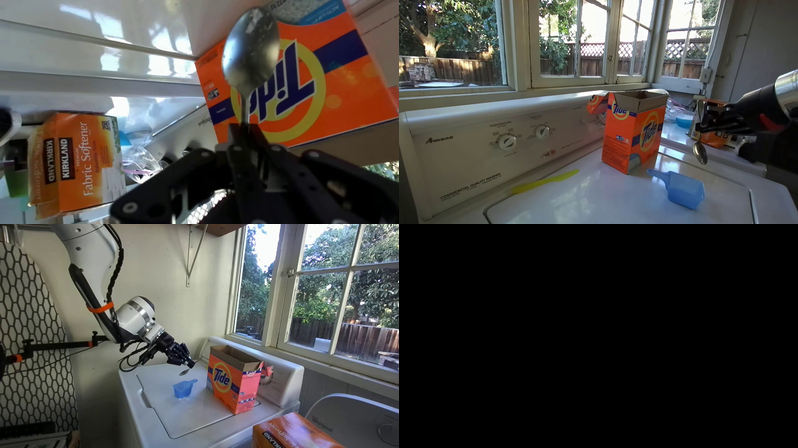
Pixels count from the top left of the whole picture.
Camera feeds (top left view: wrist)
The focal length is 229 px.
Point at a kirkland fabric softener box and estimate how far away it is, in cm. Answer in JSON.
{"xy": [81, 165], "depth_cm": 42.8}
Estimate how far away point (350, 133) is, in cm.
23.4
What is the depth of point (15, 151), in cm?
48.6
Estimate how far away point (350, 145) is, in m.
0.234
